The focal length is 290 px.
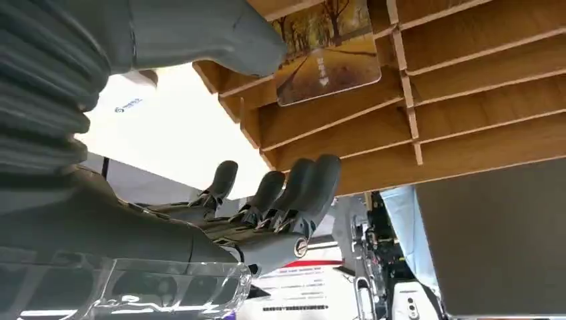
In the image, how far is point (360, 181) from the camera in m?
0.218

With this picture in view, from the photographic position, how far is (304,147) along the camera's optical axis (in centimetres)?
21.7

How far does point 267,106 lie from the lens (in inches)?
8.46

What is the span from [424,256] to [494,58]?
0.787 metres

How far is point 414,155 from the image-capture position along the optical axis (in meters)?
0.209

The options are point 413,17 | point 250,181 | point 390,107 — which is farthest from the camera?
point 250,181

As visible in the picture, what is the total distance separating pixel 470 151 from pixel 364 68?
4.27 inches

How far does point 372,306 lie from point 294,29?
85.56 inches

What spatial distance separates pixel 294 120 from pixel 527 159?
15.0cm

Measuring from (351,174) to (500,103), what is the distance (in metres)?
0.104

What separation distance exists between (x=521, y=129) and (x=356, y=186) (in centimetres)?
11.3

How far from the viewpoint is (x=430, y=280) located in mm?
814

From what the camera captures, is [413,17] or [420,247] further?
[420,247]

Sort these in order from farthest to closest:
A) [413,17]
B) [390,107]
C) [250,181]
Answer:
[250,181], [390,107], [413,17]

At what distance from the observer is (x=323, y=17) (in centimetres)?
14.8

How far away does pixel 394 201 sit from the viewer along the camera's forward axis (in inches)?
35.25

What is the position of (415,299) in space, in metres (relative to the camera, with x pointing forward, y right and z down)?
(1.782, 0.821, 0.858)

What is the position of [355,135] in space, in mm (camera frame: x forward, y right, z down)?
(204, 51, -19)

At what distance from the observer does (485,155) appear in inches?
7.51

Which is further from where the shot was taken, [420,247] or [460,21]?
[420,247]

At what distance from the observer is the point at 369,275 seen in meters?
2.022

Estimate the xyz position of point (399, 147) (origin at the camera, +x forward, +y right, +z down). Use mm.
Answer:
(215, 87, -11)
